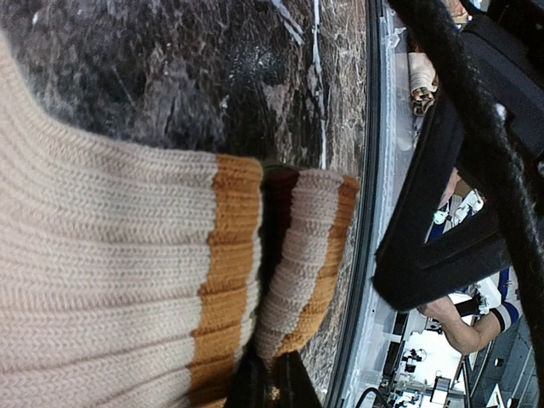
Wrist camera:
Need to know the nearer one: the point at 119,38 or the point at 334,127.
the point at 119,38
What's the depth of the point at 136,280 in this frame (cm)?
4.8 cm
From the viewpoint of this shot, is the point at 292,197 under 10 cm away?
yep
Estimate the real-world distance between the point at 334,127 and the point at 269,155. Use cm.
6.6 cm
